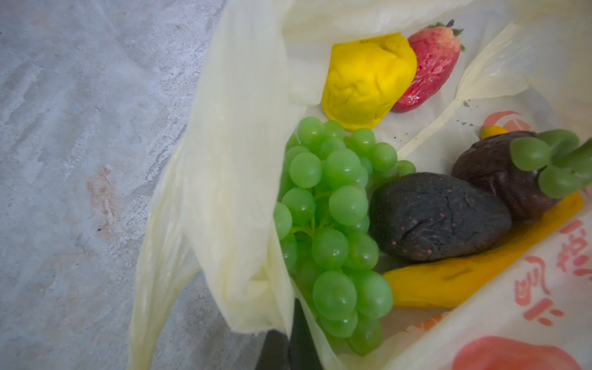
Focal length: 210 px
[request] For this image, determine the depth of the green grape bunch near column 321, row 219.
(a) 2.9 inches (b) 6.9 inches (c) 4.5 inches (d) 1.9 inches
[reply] (c)
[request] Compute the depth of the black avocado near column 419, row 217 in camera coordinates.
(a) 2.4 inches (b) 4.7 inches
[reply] (b)
